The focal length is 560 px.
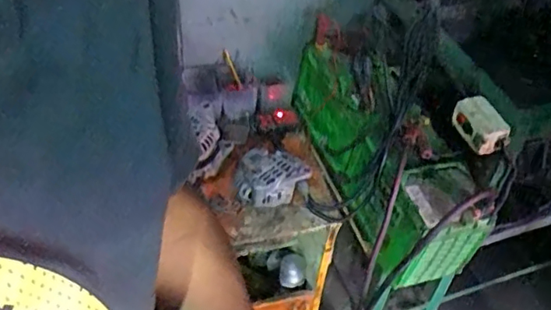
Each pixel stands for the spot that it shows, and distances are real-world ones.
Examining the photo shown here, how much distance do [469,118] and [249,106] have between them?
1.818 ft

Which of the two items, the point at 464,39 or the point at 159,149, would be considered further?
the point at 464,39

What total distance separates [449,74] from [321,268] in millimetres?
541

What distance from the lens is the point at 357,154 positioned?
51.37 inches

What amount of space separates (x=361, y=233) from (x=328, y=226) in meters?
0.117

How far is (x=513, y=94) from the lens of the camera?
1.243 metres

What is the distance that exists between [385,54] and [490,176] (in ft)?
1.334

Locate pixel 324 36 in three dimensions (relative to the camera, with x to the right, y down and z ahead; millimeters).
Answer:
(119, -284, 1360)

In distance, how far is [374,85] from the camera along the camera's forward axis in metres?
1.264

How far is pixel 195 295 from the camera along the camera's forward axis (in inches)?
16.36

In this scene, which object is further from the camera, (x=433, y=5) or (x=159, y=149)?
(x=433, y=5)

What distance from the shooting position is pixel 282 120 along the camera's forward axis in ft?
4.704

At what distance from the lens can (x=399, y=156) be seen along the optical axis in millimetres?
1215

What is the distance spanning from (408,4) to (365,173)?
1.321 feet

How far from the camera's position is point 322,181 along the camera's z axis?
1.355 metres

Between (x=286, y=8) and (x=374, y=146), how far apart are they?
388 mm

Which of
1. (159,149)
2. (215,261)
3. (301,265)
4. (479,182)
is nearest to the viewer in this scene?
(159,149)

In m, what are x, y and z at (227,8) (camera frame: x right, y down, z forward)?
(-0.111, -0.338, 1.307)

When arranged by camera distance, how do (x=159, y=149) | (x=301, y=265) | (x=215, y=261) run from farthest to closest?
(x=301, y=265), (x=215, y=261), (x=159, y=149)

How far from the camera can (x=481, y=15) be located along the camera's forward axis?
4.078 ft

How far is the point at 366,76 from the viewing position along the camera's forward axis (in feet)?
4.213

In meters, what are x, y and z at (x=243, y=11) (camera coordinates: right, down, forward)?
(-0.074, -0.339, 1.332)
